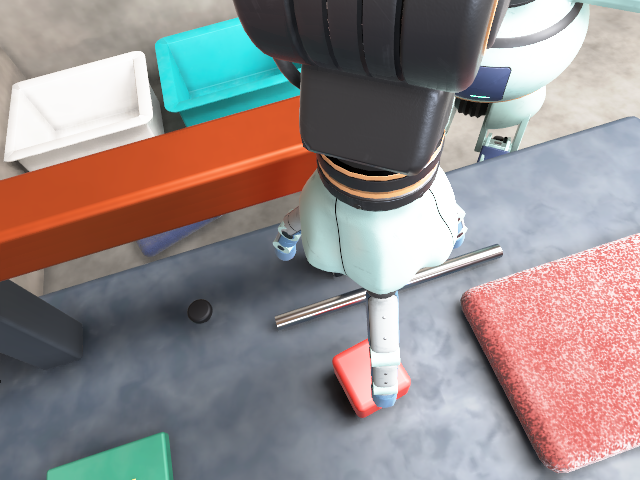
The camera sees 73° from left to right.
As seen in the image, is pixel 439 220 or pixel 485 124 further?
pixel 485 124

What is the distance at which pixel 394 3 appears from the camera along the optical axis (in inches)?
4.24

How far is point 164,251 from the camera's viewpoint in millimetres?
1677

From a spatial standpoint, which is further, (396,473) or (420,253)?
(396,473)

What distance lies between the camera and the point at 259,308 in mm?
598

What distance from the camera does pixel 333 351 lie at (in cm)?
55.8

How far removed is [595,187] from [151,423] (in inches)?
27.54

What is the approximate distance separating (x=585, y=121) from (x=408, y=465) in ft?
5.999

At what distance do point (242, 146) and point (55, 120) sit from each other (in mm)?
2076

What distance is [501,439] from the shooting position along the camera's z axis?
489mm

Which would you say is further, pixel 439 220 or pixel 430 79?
pixel 439 220

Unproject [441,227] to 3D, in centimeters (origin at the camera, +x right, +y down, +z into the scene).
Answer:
(6.5, -0.7, 23.0)

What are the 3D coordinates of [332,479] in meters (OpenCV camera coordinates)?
(0.014, 0.268, 0.485)

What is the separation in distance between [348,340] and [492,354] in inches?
6.87

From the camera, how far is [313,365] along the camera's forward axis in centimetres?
55.1

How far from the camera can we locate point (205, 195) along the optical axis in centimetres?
37.7

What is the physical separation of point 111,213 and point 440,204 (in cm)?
27.3

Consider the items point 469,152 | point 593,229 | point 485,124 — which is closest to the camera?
point 593,229

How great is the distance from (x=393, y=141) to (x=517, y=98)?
2.726 ft

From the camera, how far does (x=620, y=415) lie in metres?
0.455

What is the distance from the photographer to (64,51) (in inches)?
77.57

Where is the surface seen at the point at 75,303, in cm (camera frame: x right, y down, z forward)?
(-35.5, 9.2, 62.9)

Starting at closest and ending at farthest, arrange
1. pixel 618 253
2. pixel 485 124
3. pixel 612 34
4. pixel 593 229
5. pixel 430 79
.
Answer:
pixel 430 79, pixel 618 253, pixel 593 229, pixel 485 124, pixel 612 34
